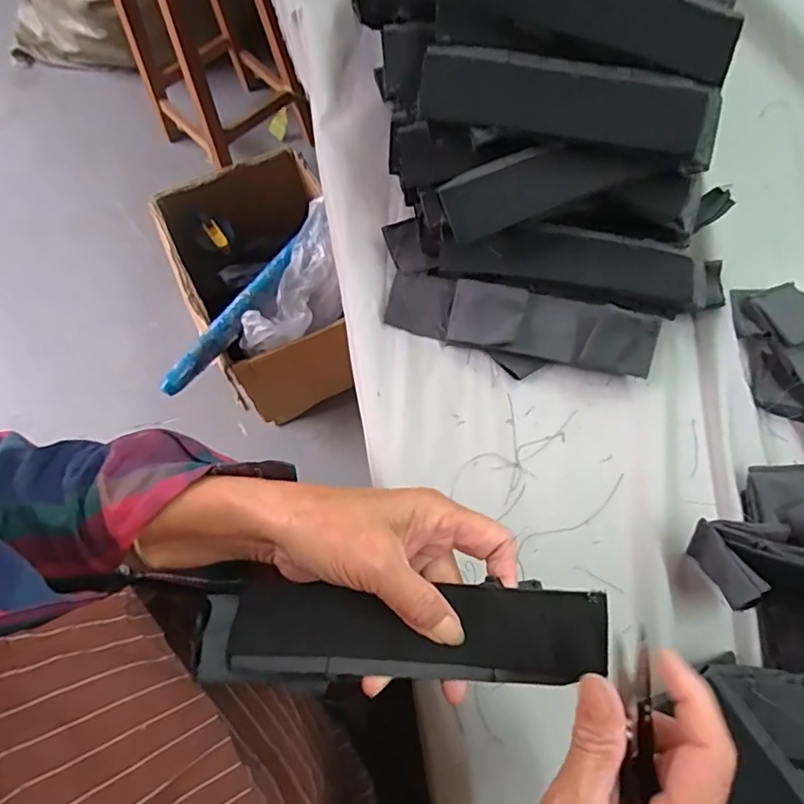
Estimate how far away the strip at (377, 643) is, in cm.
26.3
